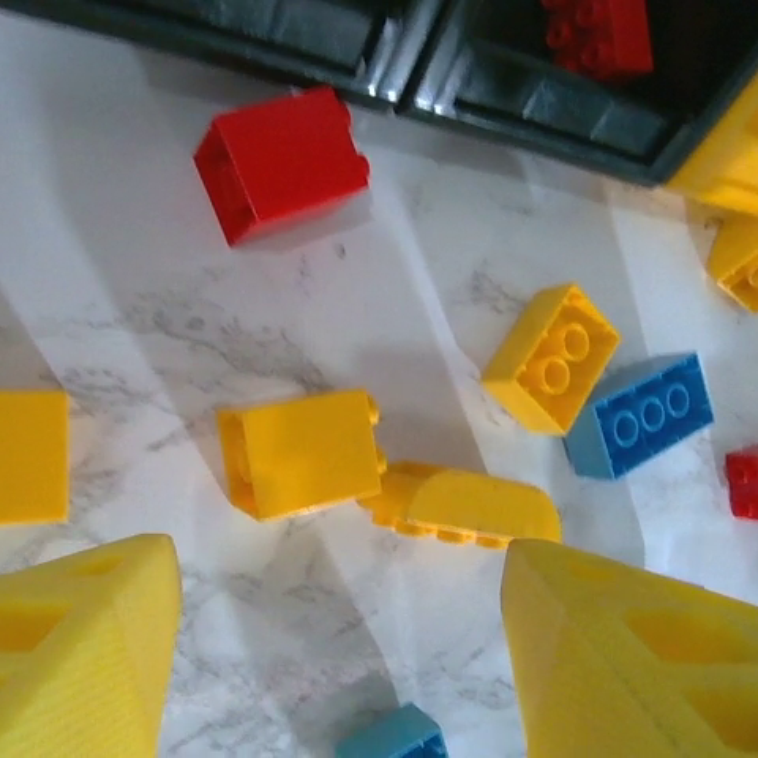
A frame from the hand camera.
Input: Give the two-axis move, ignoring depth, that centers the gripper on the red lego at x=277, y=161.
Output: Left: 2.0 centimeters, up: 4.0 centimeters
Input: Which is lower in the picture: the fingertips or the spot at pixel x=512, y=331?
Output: The fingertips
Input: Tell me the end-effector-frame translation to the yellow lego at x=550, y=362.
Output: Right: 7.6 centimeters, down: 3.5 centimeters, forward: 13.4 centimeters
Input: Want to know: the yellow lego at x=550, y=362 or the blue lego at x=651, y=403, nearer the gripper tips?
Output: The yellow lego
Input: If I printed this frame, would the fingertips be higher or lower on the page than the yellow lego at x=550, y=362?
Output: Lower
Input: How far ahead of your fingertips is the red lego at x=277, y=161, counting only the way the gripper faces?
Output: Around 11.3 centimeters
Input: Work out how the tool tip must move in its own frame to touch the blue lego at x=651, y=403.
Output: Right: 12.3 centimeters, down: 5.8 centimeters, forward: 14.3 centimeters
